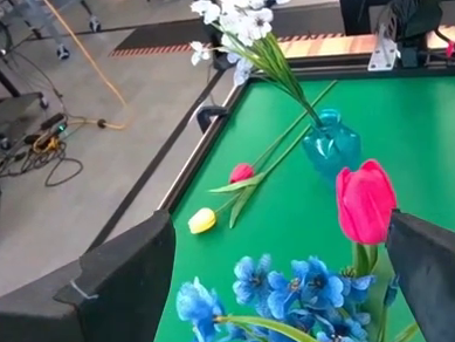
[INFO] the red tulip seen at (364, 202) left or right of hand: right
[INFO] tool tip to the red tulip seen at (364, 202) along axis (cm): 8.2
